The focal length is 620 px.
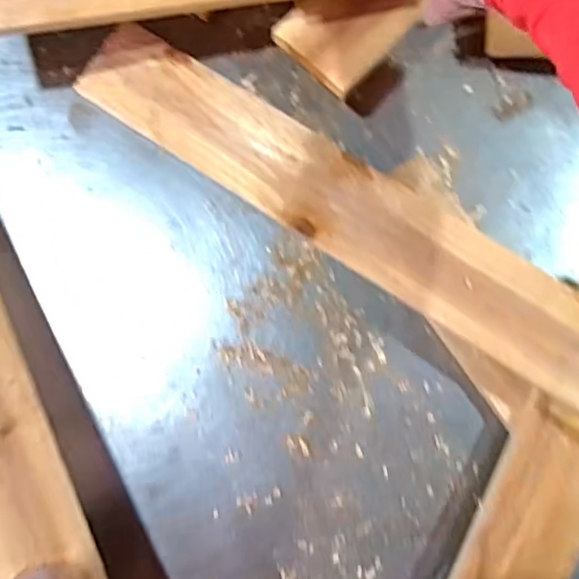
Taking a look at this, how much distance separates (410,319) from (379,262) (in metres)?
0.07

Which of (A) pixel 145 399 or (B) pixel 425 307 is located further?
(A) pixel 145 399

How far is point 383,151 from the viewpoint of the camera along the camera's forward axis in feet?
1.77

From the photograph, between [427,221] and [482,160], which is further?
[482,160]

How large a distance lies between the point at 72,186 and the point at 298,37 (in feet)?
0.77

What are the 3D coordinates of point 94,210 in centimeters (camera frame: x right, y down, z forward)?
(-17.3, -7.0, 54.2)

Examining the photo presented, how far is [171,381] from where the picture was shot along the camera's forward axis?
21.03 inches

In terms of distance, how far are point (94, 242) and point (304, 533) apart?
12.09 inches

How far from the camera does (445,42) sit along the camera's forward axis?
1.798 ft

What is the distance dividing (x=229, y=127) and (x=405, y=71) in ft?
0.56

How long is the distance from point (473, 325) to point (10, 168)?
1.362ft

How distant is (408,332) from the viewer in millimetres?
528

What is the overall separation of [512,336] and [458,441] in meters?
0.11

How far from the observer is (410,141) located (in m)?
0.54

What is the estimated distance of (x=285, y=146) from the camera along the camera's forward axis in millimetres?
509

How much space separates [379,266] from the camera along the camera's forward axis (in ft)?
1.60

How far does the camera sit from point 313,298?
0.53m

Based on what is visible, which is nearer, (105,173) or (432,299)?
(432,299)

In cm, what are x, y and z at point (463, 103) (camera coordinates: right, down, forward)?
(15.8, -16.9, 55.0)

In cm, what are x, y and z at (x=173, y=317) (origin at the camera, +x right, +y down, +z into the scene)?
(-10.1, 2.4, 53.8)

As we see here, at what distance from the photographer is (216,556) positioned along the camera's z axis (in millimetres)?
518
